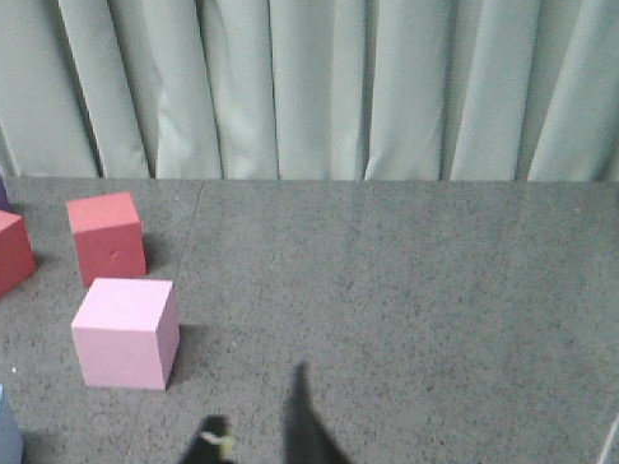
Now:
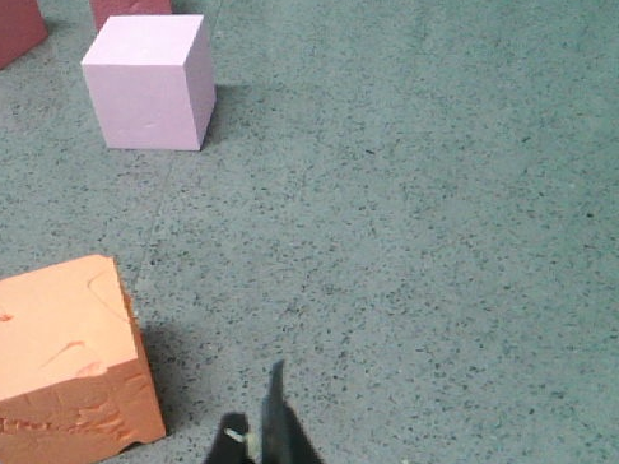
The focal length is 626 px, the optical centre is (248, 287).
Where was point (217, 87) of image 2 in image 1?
[181, 328]
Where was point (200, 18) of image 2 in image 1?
[169, 284]
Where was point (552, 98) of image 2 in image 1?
[450, 350]
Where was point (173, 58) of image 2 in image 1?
[147, 323]
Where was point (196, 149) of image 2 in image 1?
[162, 389]
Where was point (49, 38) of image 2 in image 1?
[37, 272]
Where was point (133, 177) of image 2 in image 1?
[107, 417]
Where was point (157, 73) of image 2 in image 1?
[133, 336]
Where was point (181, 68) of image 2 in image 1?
[153, 332]
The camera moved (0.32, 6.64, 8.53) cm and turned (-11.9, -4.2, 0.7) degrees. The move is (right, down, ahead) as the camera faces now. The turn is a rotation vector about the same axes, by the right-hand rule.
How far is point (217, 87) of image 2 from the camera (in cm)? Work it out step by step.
Match in image 1: (181, 328)
Lens distortion: small
Corrected for the turn = (181, 328) rotated by (11.9, 4.2, -0.7) degrees = (227, 198)
Parallax in y = 198 - 87 = 111 px
Pixels from centre = 198 - 287 = -89 px
Depth = (focal length * move down - pixels from centre * move ahead) / parallax = (626 * 6.64 - (-89) * 8.53) / 111 = (4156.64 - (-759.17)) / 111 = 4915.81 / 111 = 44.3 cm
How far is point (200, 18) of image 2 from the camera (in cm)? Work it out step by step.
Match in image 1: (169, 284)
Lens distortion: small
Corrected for the turn = (169, 284) rotated by (11.9, 4.2, -0.7) degrees = (213, 153)
Parallax in y = 153 - 18 = 135 px
Pixels from centre = 153 - 287 = -134 px
Depth = (focal length * move down - pixels from centre * move ahead) / parallax = (626 * 6.64 - (-134) * 8.53) / 135 = (4156.64 - (-1143.02)) / 135 = 5299.66 / 135 = 39.3 cm
